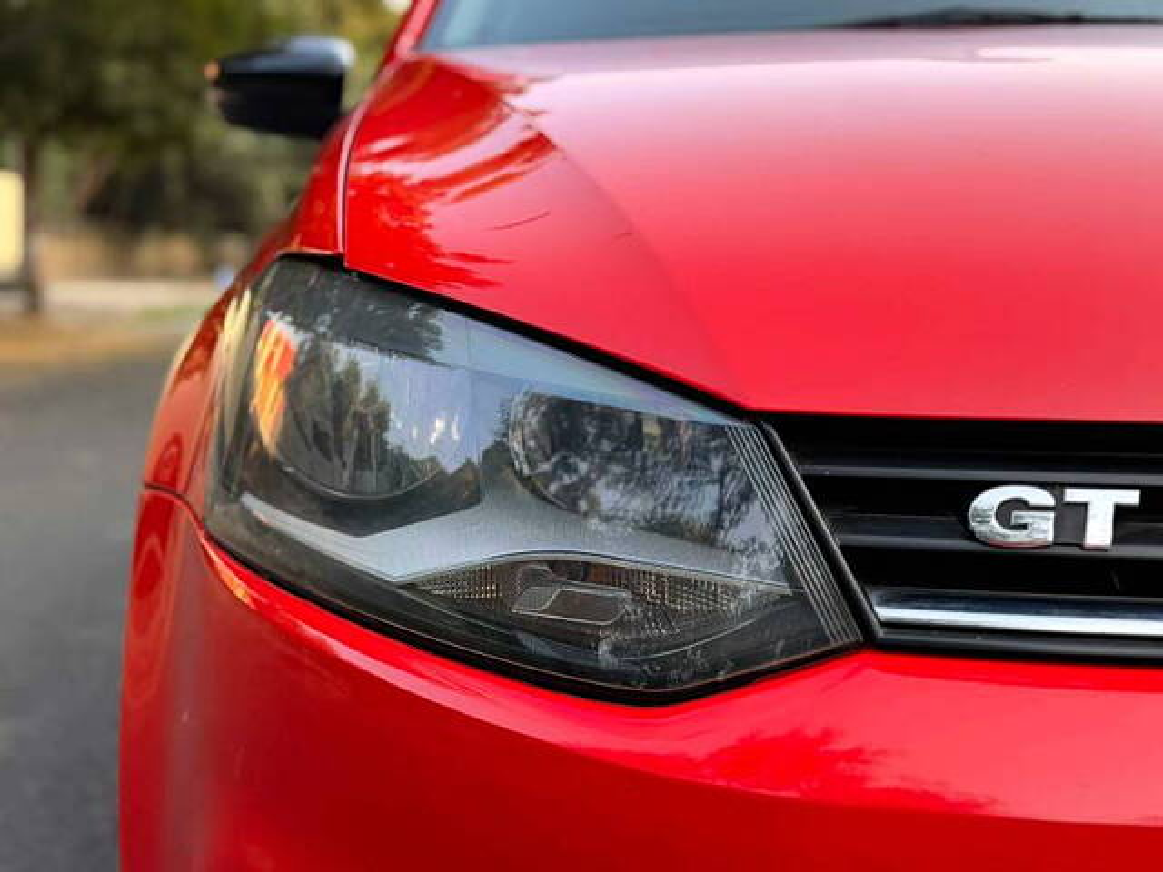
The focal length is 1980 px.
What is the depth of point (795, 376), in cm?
147.9
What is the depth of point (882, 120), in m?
1.698
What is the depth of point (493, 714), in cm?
145.7
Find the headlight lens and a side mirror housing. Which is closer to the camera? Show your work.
Headlight lens: at (507, 495), depth ≈ 150.5 cm
Side mirror housing: at (284, 86), depth ≈ 241.6 cm
Comparison: 150.5 < 241.6
Closer to the camera: headlight lens
